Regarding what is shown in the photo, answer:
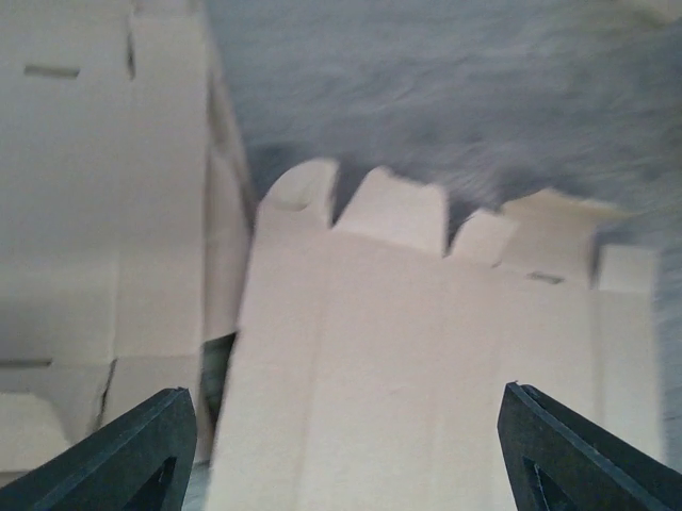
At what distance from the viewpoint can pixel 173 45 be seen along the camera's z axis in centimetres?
25.8

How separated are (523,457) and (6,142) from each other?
29.9 centimetres

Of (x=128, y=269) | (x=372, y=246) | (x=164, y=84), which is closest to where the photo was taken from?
(x=128, y=269)

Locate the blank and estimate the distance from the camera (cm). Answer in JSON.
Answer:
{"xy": [426, 351], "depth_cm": 29.6}

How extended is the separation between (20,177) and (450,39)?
341 mm

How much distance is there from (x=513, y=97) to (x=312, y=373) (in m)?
0.295

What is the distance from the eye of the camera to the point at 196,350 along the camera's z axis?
0.749 feet

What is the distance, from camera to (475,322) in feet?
1.021

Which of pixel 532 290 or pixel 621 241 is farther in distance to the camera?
pixel 621 241

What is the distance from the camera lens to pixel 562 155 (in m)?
0.371

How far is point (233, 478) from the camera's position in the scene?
243 mm

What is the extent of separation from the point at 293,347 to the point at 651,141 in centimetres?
40.2

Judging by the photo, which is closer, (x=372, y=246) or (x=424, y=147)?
(x=372, y=246)

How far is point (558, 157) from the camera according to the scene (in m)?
0.370

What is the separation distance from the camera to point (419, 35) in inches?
14.07

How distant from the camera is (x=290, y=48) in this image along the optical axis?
321mm

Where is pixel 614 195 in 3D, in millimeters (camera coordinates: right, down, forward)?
(245, -58, 377)

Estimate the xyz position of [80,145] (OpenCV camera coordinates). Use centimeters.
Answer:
(-15.8, -6.8, 24.6)
